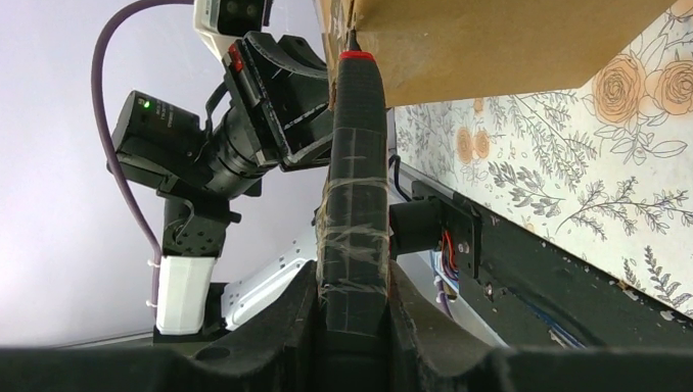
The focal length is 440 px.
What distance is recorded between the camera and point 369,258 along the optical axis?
0.361 ft

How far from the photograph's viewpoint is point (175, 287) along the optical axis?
467mm

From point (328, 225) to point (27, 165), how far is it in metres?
0.815

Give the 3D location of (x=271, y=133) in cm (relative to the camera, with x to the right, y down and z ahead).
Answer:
(-5.3, -4.4, 31.8)

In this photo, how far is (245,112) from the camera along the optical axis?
318 mm

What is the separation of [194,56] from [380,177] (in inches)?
27.73

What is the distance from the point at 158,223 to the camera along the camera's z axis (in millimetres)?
793

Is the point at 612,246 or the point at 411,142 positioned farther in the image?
the point at 411,142

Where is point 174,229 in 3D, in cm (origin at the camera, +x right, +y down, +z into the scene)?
(-16.3, 3.2, 41.9)

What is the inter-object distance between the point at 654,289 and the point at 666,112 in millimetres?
98

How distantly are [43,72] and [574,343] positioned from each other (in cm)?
81.4

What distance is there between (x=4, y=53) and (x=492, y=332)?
2.638 ft

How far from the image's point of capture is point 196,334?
0.533 meters

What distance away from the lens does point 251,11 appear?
13.82 inches

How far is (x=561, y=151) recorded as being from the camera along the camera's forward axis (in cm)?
30.9

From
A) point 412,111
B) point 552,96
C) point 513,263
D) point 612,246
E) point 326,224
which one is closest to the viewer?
point 326,224

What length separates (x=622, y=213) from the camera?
0.258 meters

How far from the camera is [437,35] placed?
201 millimetres

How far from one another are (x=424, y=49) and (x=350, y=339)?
154 millimetres

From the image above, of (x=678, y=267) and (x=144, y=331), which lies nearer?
(x=678, y=267)

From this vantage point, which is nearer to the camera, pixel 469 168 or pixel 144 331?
pixel 469 168

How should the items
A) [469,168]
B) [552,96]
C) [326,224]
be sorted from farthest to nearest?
[469,168] → [552,96] → [326,224]

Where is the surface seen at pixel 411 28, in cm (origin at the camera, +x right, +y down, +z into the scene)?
(2.8, -7.3, 19.4)
